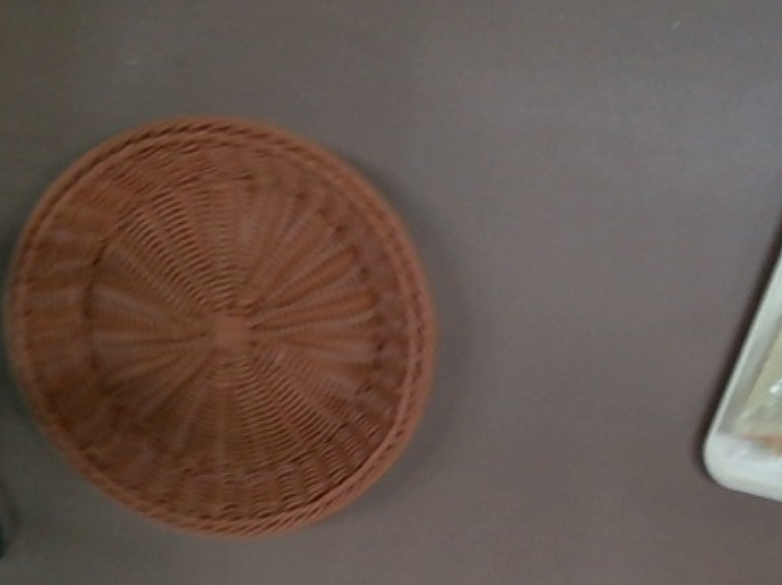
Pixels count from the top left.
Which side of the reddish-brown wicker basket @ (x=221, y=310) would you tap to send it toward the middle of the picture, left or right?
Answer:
left
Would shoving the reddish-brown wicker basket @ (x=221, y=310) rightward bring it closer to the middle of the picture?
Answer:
yes
